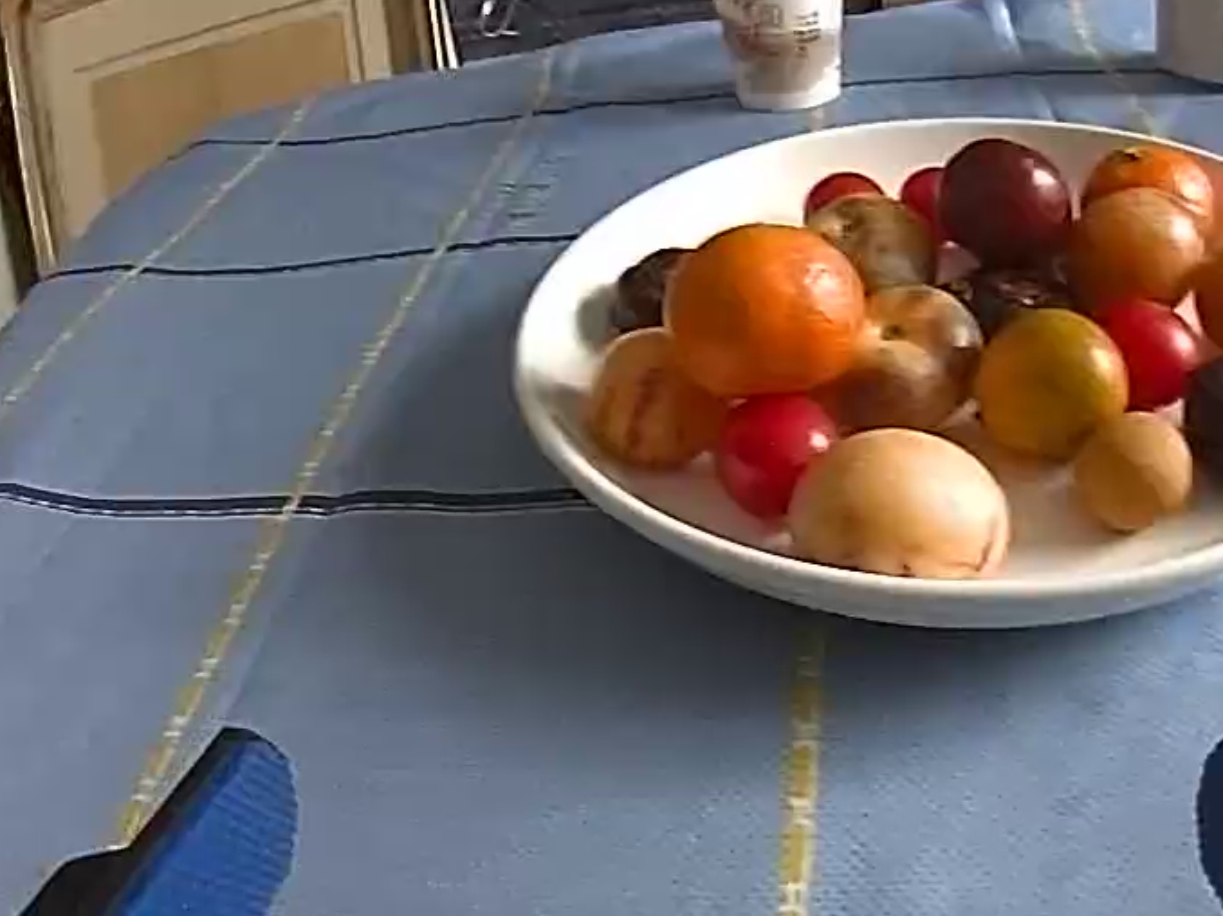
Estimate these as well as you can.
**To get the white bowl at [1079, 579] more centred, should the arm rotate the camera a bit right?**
yes

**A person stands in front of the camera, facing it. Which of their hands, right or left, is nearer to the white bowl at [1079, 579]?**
left

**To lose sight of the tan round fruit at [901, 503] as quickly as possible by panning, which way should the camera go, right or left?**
left

